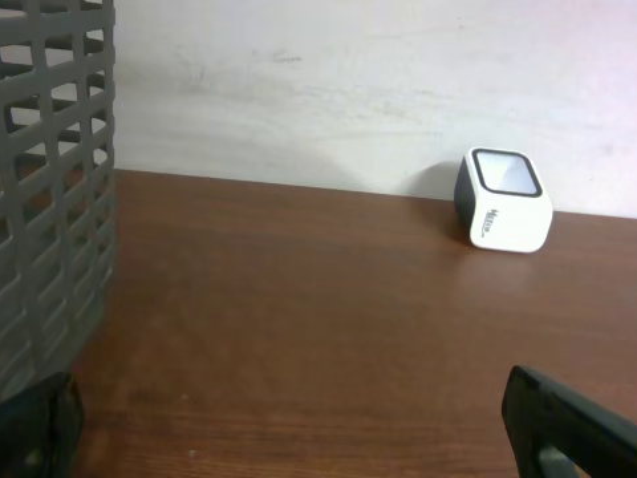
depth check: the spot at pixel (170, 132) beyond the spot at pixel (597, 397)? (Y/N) Y
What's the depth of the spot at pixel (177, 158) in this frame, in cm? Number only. 61.1
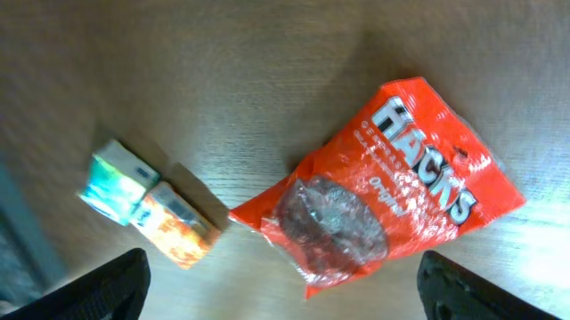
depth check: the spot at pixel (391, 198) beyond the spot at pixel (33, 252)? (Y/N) N
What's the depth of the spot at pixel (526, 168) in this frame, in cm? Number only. 16.7
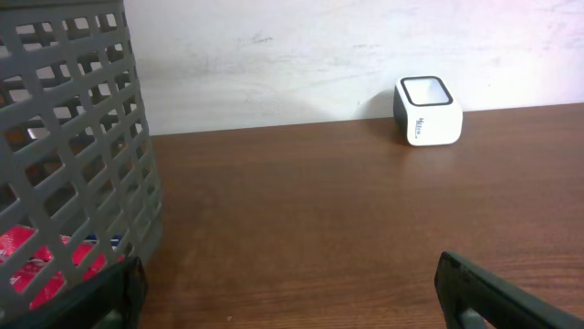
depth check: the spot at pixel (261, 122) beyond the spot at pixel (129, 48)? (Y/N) Y
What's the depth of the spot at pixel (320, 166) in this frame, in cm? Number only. 46.9
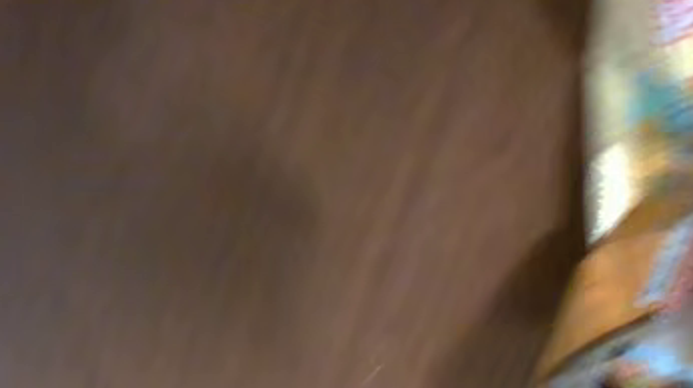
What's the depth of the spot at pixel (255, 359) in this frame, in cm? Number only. 27.4
